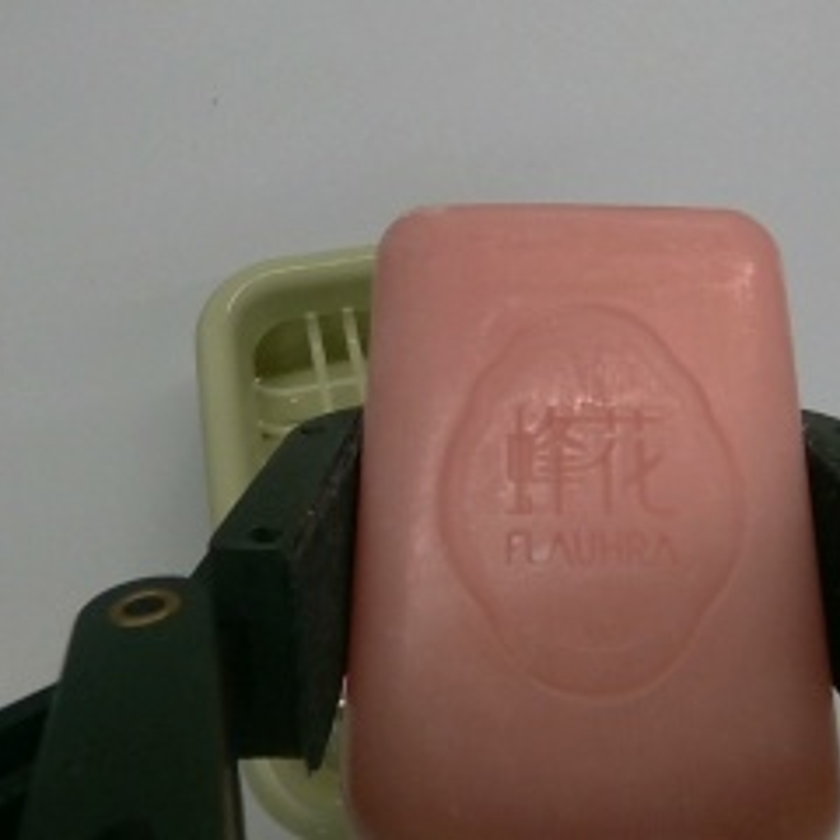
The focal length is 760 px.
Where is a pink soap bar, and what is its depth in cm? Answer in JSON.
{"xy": [589, 677], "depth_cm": 6.8}
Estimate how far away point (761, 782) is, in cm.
6.9
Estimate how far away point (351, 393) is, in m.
0.18
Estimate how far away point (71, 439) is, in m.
0.18
